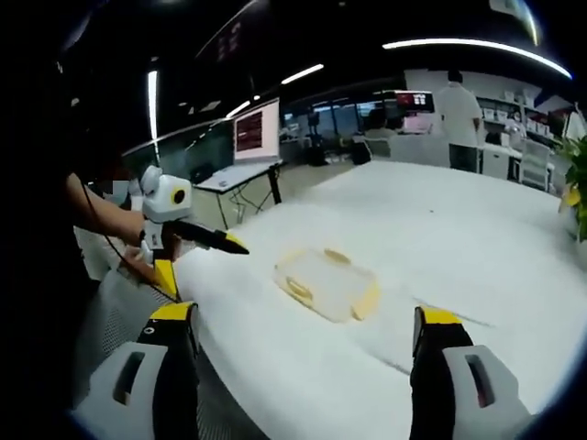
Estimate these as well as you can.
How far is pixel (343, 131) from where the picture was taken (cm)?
Pixel (343, 131) sits 441 centimeters from the camera.

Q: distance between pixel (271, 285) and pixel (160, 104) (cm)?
The distance separating pixel (271, 285) and pixel (160, 104) is roughly 507 centimeters.

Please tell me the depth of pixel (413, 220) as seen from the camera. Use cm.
Seen from the camera, pixel (413, 220) lies at a depth of 44 centimeters.

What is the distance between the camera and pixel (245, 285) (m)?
Pixel (245, 285) has a depth from the camera of 0.36 meters.

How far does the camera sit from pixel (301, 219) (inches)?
From the lens, pixel (301, 219) is about 22 inches away.

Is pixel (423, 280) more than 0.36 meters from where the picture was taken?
No.

